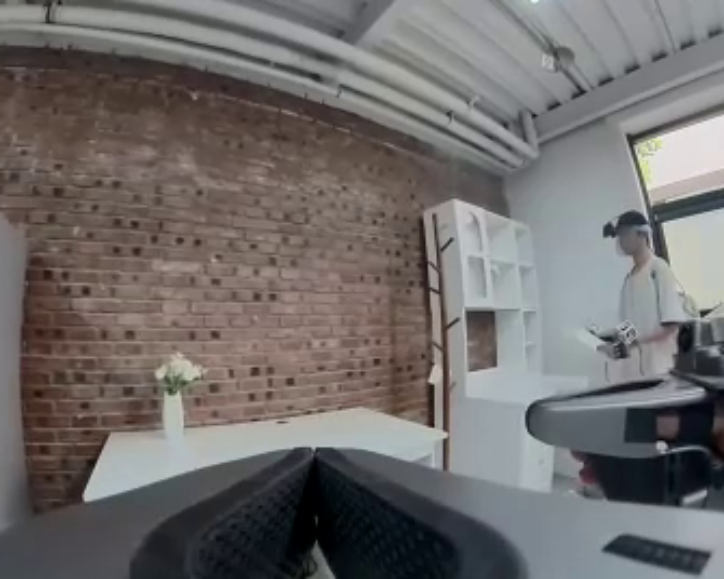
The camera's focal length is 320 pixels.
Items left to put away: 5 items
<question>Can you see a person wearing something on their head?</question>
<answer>Yes, on the right.</answer>
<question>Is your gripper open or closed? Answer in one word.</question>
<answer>Closed</answer>
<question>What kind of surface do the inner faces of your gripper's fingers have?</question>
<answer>They have a dark, textured surface with a fine grid of small dimples.</answer>
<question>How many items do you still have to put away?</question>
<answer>There are 5 items left to put away.</answer>
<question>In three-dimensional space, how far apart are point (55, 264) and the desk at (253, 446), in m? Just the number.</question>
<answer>1.074</answer>
